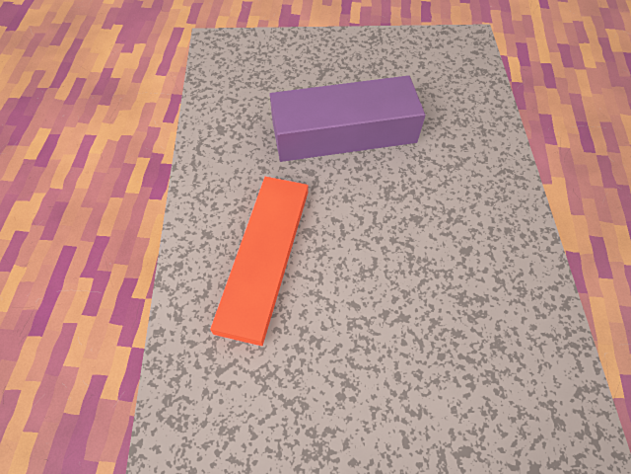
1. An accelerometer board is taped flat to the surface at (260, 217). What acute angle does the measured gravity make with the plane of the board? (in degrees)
about 90 deg
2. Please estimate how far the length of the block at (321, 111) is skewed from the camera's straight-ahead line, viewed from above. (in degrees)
about 79 deg
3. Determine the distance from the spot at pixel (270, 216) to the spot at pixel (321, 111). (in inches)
about 3.0 in
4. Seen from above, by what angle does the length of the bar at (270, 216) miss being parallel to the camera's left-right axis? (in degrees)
about 77 deg
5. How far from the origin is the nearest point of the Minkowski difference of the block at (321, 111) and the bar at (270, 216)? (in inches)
about 0.8 in
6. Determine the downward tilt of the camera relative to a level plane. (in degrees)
about 61 deg
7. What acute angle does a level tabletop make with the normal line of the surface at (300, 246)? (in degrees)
about 90 deg
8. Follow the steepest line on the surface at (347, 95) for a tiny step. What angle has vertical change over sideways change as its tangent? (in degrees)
about 0 deg
